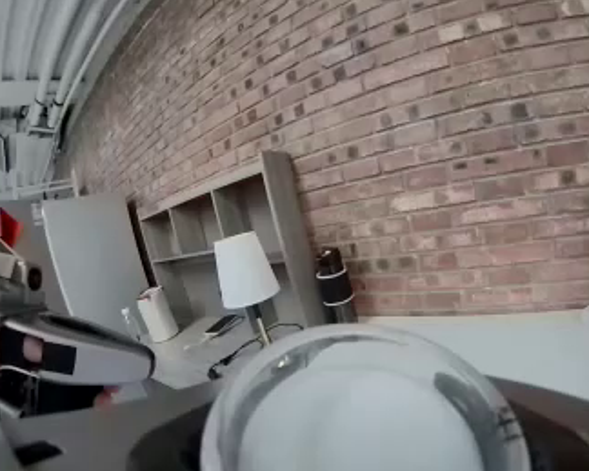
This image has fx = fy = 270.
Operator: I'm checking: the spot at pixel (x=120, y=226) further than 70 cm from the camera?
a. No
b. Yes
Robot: b
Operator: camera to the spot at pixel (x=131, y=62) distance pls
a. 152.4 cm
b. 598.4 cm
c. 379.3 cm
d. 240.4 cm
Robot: a
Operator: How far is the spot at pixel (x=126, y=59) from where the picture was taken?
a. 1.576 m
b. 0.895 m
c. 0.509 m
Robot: a
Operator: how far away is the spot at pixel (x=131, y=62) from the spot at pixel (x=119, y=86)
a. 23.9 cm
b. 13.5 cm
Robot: a
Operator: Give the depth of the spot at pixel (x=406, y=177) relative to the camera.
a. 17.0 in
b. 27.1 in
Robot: b
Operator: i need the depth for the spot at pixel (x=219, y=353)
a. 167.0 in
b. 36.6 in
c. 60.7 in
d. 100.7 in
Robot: b
